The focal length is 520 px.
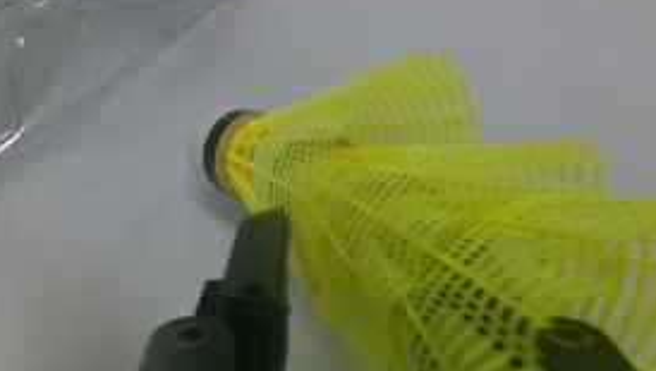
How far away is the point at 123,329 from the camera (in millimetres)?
136

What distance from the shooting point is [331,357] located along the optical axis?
125mm

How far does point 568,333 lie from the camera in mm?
76

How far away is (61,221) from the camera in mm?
164

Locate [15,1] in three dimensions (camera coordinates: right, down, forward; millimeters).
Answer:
(-163, -96, 267)

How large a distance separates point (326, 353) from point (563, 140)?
0.101 m

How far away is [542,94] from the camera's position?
18.2cm

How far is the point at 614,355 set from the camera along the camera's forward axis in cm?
7.0

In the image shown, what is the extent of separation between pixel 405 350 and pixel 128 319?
0.284ft

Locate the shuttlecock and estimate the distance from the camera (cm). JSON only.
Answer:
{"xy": [465, 221], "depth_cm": 10.1}

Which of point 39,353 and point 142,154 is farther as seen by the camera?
point 142,154

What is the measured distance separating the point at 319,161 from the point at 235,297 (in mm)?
63

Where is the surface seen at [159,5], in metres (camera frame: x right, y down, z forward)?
(-0.080, -0.085, 0.248)

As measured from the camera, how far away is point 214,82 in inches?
8.08

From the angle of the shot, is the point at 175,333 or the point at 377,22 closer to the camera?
the point at 175,333

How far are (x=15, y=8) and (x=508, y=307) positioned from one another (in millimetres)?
284

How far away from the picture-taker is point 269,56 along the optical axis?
8.41 inches

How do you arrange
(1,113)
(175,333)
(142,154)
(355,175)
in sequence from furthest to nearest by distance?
(1,113) > (142,154) > (355,175) > (175,333)
